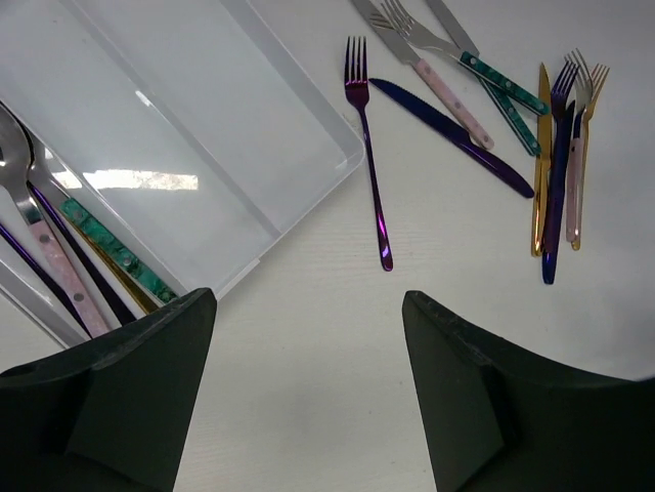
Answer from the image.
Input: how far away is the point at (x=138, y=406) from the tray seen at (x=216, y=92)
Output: distance from the tray seen at (x=216, y=92) to the point at (x=138, y=406) is roughly 29.5cm
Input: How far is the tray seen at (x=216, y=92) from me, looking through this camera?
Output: In this image, the depth of the tray seen at (x=216, y=92) is roughly 33.0cm.
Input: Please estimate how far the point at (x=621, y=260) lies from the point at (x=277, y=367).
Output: In the real scene, the point at (x=621, y=260) and the point at (x=277, y=367) are separated by 41.9cm, point to point.
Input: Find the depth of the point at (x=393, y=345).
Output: The image puts the point at (x=393, y=345) at a depth of 37.2cm.
